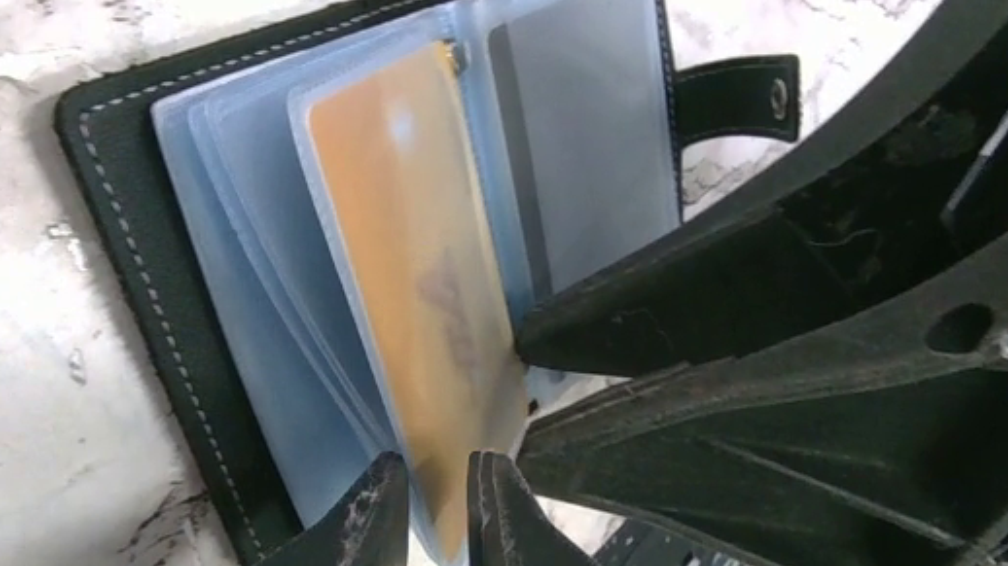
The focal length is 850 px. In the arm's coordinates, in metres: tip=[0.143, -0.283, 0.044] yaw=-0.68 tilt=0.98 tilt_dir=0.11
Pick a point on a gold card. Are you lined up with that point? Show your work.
Gold card: at (388, 125)
Where the gripper would land if lowered straight down: (351, 438)
Error right in the image ≈ -0.002 m
Error up in the image ≈ 0.059 m
Image right, in the arm's axes = (cos(yaw), sin(yaw)) = (cos(-0.68), sin(-0.68)) = (0.778, -0.629)
Image up, in the arm's axes = (-sin(yaw), cos(yaw)) = (0.629, 0.778)
Move = error right * image right + error up * image up = -0.002 * (0.778, -0.629) + 0.059 * (0.629, 0.778) = (0.036, 0.047) m
New position = tip + move = (0.143, -0.283) + (0.036, 0.047) = (0.179, -0.236) m
Distance to move = sqrt(0.036^2 + 0.047^2) = 0.059 m
Lined up (within 0.02 m)? 0.059 >= 0.02, so no
